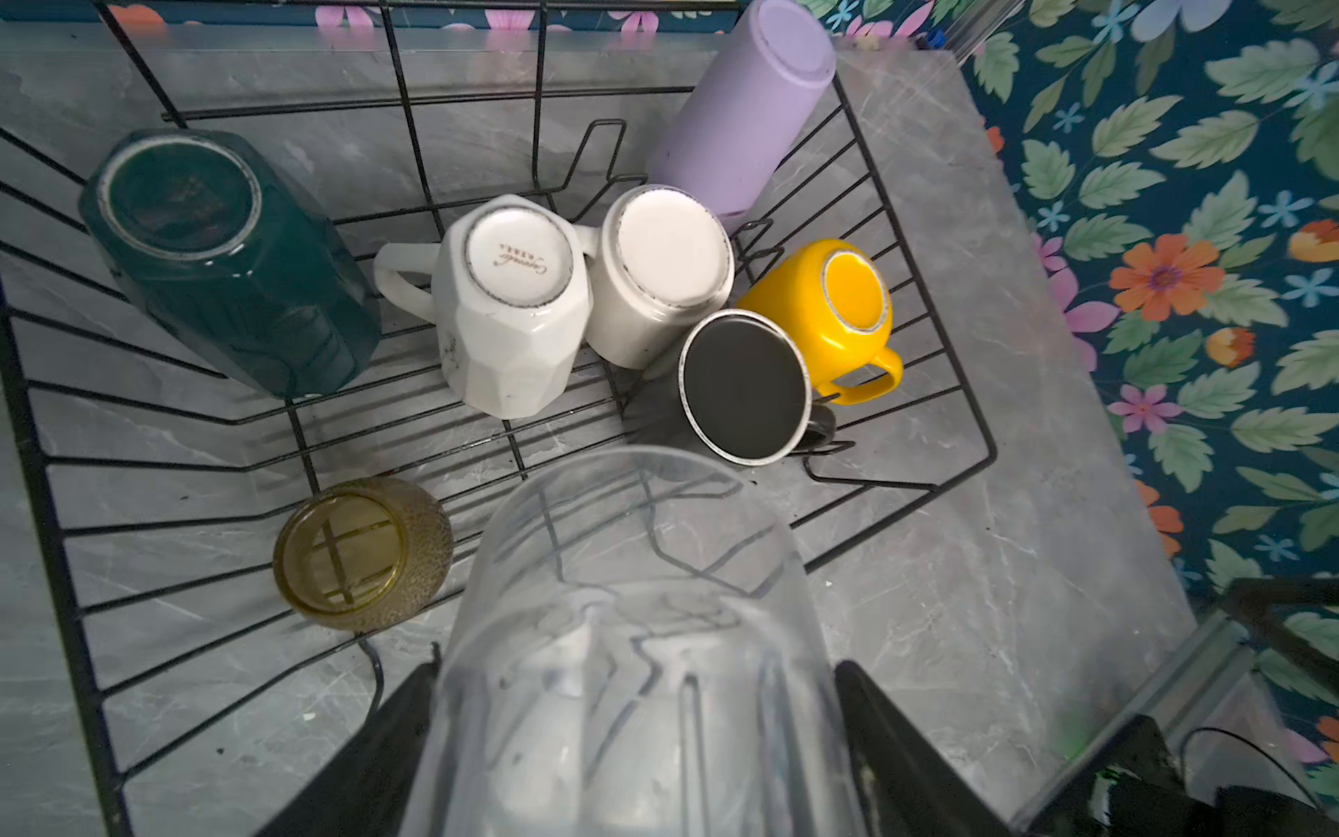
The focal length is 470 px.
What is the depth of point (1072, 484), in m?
0.503
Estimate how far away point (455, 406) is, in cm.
30.9
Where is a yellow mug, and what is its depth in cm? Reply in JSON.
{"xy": [825, 294], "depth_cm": 26.9}
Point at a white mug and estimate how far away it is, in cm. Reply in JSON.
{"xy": [509, 300], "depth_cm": 19.6}
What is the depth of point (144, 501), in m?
0.252
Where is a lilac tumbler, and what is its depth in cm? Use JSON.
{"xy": [746, 111], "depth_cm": 27.5}
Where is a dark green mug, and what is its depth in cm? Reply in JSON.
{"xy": [225, 254], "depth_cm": 16.8}
